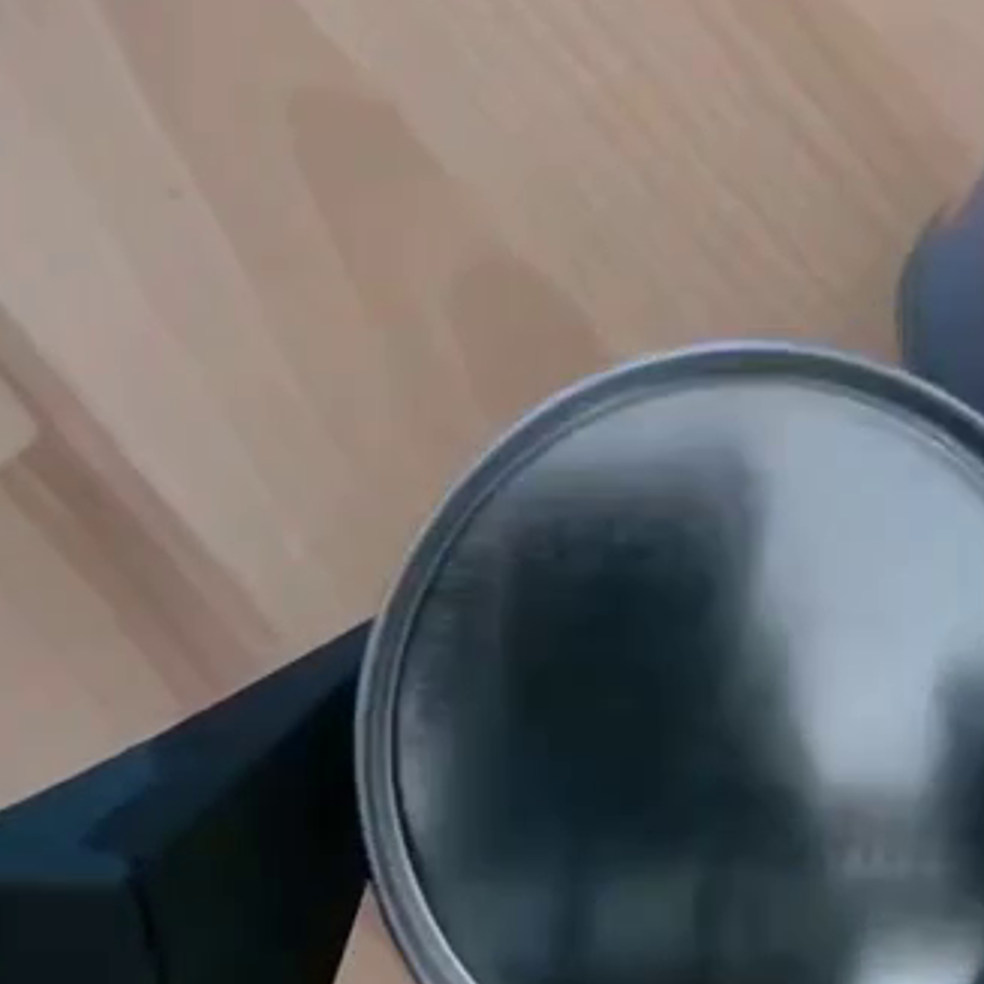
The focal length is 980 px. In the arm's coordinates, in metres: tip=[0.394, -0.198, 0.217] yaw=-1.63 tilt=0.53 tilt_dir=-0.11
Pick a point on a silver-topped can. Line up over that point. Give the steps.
Silver-topped can: at (753, 729)
Where the gripper would land: (735, 656)
Error right in the image ≈ -0.003 m
Error up in the image ≈ -0.006 m
Image right, in the arm's axes = (cos(yaw), sin(yaw)) = (cos(-1.63), sin(-1.63)) = (-0.059, -0.998)
Image up, in the arm's axes = (-sin(yaw), cos(yaw)) = (0.998, -0.059)
Move = error right × image right + error up × image up = -0.003 × (-0.059, -0.998) + (-0.006) × (0.998, -0.059) = (-0.006, 0.003) m
Goal = tip + move = (0.394, -0.198) + (-0.006, 0.003) = (0.388, -0.195) m
Length of the move = √((-0.006)² + 0.003²) = 0.007 m
Lined up before moving (within 0.02 m)? 0.007 < 0.02, so yes
